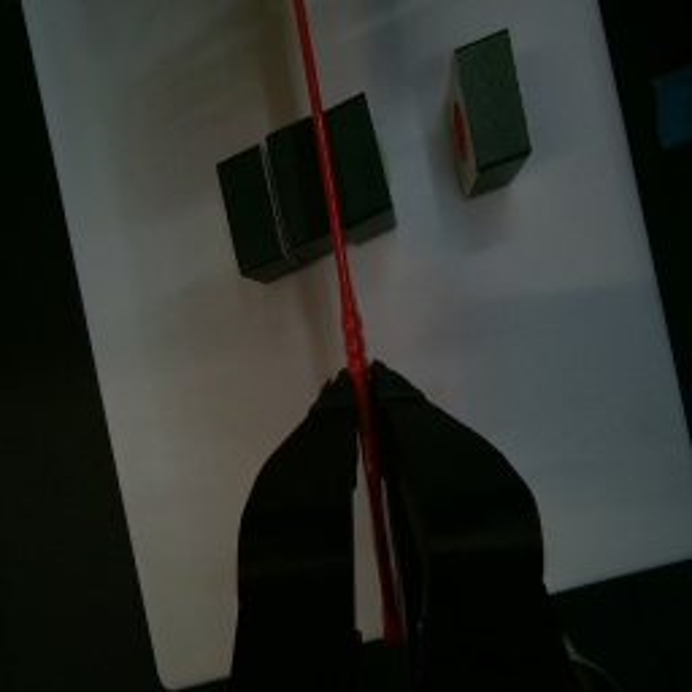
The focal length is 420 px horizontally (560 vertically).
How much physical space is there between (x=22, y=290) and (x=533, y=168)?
260 millimetres

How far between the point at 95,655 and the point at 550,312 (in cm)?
26.3

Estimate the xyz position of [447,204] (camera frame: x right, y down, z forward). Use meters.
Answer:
(0.045, -0.049, 0.194)

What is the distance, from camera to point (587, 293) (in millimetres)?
188

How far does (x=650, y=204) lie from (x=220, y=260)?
199 mm

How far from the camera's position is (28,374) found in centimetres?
22.1

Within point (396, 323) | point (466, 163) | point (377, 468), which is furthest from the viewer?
point (396, 323)

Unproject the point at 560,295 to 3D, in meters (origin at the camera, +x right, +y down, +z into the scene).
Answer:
(0.096, -0.017, 0.190)

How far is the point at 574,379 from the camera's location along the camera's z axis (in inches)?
7.46

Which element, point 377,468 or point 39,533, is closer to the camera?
point 377,468

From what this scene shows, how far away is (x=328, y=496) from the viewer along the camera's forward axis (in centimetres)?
7.8

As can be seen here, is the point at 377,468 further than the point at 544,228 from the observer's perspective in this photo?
No

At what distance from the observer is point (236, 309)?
0.681ft

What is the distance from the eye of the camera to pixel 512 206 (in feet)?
0.63

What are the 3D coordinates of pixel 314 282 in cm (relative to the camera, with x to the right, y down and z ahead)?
(-1.6, -2.3, 20.3)

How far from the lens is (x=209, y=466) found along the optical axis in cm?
21.1

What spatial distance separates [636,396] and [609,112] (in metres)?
0.10

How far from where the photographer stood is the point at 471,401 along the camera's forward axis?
0.639ft

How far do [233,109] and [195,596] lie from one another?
183mm

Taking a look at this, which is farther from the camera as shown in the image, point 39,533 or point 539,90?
point 39,533

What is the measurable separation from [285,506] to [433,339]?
5.25 inches

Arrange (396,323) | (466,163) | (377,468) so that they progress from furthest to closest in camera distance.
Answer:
(396,323)
(466,163)
(377,468)

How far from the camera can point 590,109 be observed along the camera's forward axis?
0.19 meters
